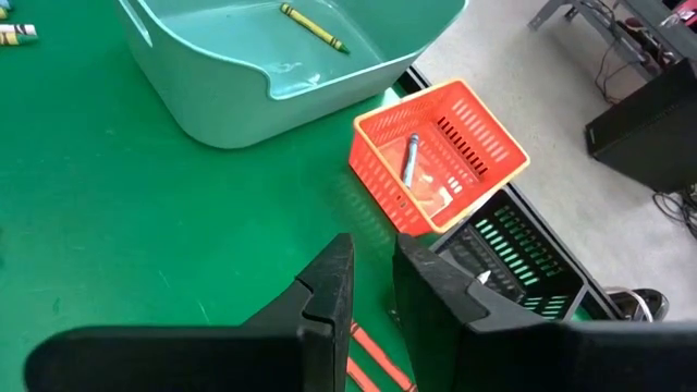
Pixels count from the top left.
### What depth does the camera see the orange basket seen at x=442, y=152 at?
Around 382 mm

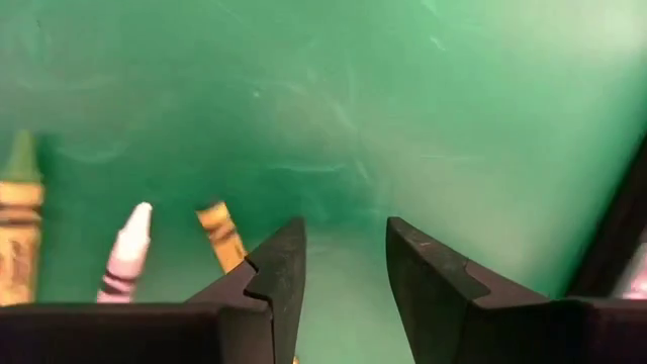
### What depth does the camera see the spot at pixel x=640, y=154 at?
Around 151 mm

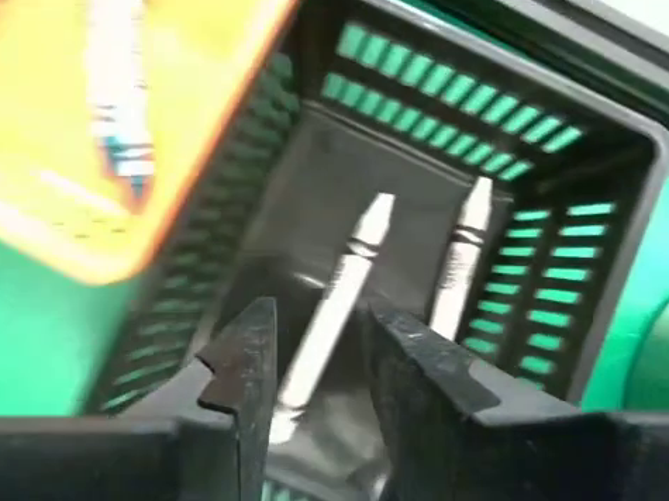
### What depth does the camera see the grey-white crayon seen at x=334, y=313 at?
Around 162 mm

